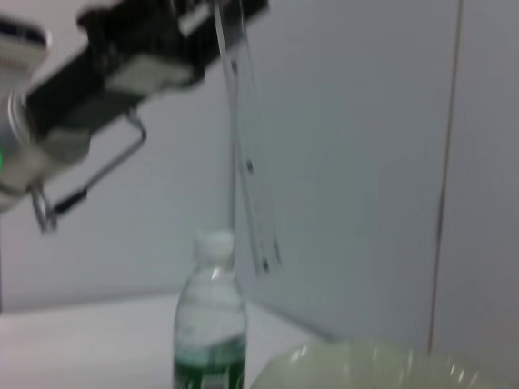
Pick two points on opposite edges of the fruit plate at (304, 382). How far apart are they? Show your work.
True size: about 22.1 cm
Opposite edges: (251, 388), (507, 388)
Size in pixels = 507 - 251 = 256 px
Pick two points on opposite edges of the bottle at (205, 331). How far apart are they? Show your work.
True size: about 5.6 cm
Opposite edges: (174, 331), (245, 333)
Size in pixels = sqrt((245 - 174)^2 + (333 - 331)^2) = 71 px
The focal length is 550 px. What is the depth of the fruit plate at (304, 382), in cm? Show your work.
Distance = focal length * true size / size in pixels = 550 * 22.1 / 256 = 47.5 cm
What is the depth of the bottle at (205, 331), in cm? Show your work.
Distance = focal length * true size / size in pixels = 550 * 5.6 / 71 = 43.4 cm
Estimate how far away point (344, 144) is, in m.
0.683
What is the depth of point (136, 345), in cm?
67.1
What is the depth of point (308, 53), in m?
0.732
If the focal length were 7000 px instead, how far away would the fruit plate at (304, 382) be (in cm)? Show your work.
Distance = focal length * true size / size in pixels = 7000 * 22.1 / 256 = 604.3 cm
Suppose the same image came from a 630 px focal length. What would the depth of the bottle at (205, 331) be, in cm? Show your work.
Distance = focal length * true size / size in pixels = 630 * 5.6 / 71 = 49.7 cm
